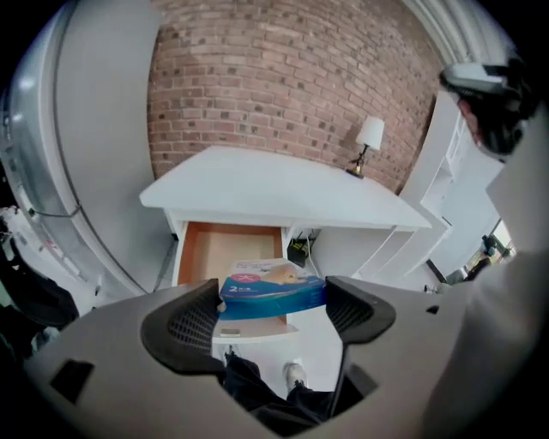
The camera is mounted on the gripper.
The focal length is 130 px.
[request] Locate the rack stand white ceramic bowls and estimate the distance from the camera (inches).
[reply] I can't see the rack stand white ceramic bowls here.
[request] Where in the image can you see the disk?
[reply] I can't see the disk here.
